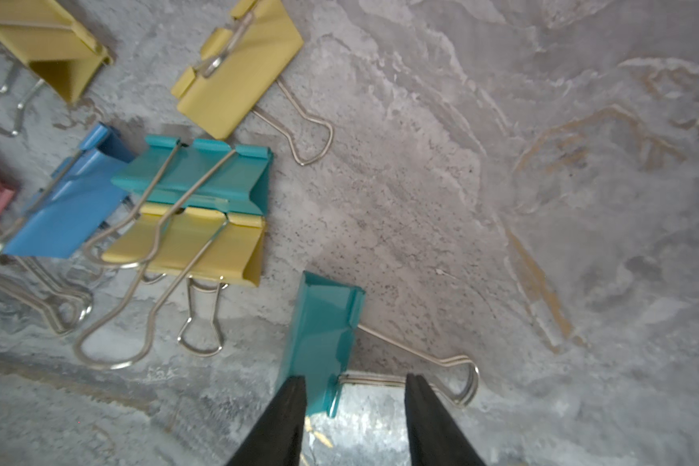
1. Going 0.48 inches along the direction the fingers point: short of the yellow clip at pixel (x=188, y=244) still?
Yes.
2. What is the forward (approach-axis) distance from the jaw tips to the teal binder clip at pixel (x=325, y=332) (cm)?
1.0
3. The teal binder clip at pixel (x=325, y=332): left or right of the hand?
left
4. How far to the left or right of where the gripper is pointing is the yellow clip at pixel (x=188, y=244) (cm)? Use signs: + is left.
+6.4
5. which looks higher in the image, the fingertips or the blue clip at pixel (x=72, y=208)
The blue clip at pixel (x=72, y=208).
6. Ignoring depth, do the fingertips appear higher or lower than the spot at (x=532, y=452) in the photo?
Higher.
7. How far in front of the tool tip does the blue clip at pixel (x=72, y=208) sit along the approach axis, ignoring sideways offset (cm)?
3.6
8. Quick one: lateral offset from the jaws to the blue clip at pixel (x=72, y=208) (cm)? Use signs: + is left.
+11.4
